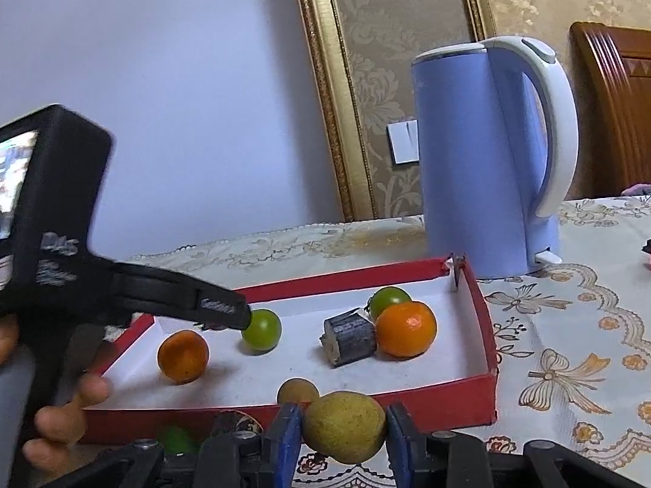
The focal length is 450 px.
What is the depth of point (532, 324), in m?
0.328
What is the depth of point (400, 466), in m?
0.104
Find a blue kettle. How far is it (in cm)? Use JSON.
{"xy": [486, 158], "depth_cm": 38.5}
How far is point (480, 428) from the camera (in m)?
0.242
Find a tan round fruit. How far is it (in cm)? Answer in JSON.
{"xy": [345, 428], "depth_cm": 12.8}
